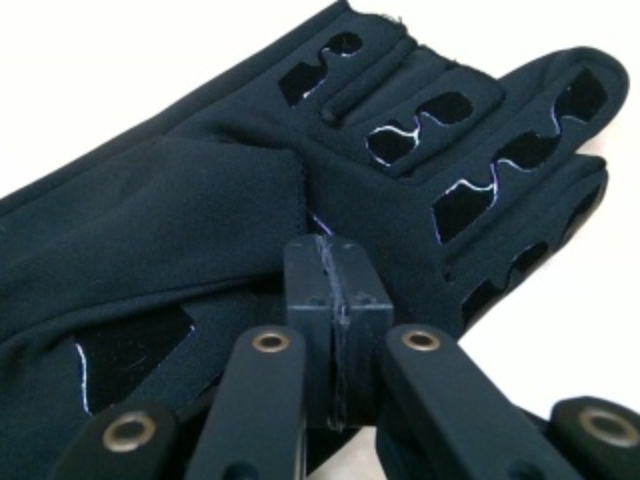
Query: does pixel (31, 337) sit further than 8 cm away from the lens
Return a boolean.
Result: true
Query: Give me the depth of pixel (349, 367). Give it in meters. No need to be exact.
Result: I'd say 0.08 m.
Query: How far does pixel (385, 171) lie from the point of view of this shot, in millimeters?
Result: Roughly 139 mm from the viewpoint.
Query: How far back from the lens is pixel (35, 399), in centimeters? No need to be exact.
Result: Roughly 10 cm from the viewpoint.
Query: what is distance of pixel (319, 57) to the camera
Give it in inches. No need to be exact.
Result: It's 6 in away.
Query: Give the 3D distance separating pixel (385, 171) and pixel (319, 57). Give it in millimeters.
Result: Roughly 55 mm in a straight line.
